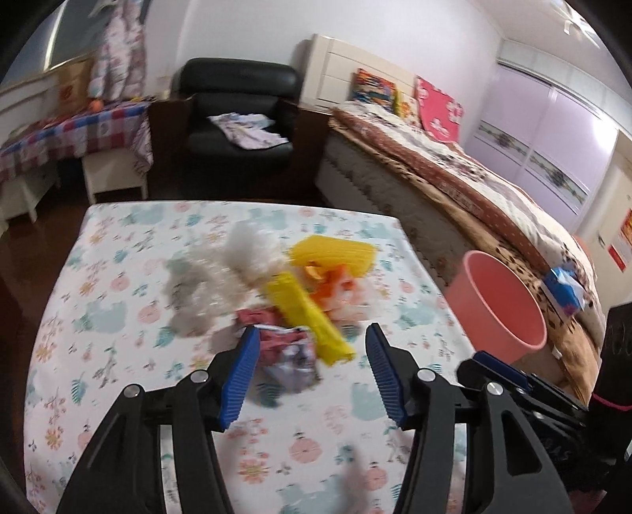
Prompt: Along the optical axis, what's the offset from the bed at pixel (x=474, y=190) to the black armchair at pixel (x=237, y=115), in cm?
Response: The black armchair at pixel (x=237, y=115) is 50.3 centimetres farther back.

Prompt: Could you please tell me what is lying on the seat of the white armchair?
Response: The armchair is actually black, and a crumpled piece of cloth is lying on it.

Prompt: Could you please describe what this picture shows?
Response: A black gripper with blue pads reaches toward a pile of crumpled wrappers and plastic on a floral-covered table, with a bed and a black armchair in the bedroom behind.

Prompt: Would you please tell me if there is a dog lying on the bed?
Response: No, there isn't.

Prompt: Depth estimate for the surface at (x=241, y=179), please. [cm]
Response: About 114.5 centimetres from the camera.

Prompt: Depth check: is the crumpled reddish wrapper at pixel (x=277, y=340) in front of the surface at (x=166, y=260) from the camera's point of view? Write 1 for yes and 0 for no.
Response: 1

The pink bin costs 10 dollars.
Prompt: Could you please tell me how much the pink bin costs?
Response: The pink bin costs 10 dollars.

